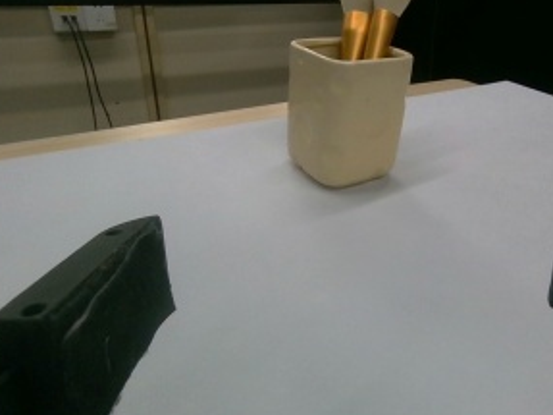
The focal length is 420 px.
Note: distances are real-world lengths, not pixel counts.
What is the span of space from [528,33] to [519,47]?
0.05 meters

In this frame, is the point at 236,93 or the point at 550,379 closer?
the point at 550,379

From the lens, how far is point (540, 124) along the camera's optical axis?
19.79 inches

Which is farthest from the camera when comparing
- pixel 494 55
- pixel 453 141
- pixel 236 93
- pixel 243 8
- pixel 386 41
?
pixel 236 93

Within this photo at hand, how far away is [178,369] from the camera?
209mm

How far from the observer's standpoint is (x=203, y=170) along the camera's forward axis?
38.3 cm

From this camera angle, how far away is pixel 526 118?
1.705 ft

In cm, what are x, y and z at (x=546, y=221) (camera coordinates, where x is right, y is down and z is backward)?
(21.9, 1.1, -31.8)

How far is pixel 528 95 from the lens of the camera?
60.9cm

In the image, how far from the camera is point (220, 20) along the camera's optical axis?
1.50 metres

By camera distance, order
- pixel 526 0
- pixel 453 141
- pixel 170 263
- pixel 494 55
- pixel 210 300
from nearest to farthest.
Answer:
1. pixel 210 300
2. pixel 170 263
3. pixel 453 141
4. pixel 526 0
5. pixel 494 55

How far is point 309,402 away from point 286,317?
5.3 cm

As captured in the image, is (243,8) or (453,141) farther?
(243,8)

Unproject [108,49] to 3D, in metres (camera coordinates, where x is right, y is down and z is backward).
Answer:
(-0.521, -0.496, -1.361)

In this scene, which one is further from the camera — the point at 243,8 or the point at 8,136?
the point at 243,8

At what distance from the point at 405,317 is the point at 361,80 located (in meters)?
0.17

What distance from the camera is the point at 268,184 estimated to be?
36.4 centimetres

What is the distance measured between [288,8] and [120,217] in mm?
1498

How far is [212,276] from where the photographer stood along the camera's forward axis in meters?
0.27

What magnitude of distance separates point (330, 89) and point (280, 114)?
0.864 ft

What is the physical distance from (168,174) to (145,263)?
0.989 ft

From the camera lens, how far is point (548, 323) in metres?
0.23

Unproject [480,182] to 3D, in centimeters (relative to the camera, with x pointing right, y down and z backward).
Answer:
(19.1, -2.3, -37.3)
